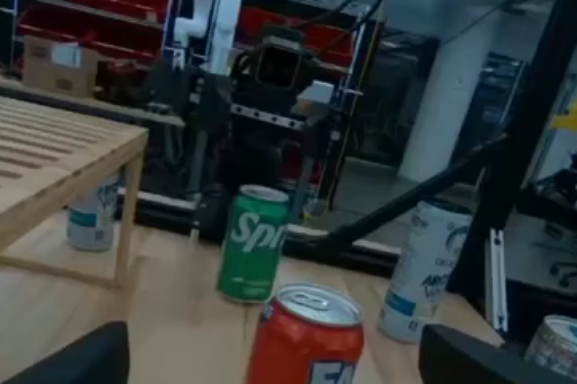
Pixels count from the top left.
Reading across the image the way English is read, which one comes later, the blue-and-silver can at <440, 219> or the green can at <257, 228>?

the blue-and-silver can

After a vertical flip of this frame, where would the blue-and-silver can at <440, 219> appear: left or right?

right

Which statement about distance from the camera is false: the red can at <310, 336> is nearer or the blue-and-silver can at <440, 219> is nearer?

the blue-and-silver can is nearer

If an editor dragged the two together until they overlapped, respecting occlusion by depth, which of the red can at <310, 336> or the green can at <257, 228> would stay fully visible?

the red can

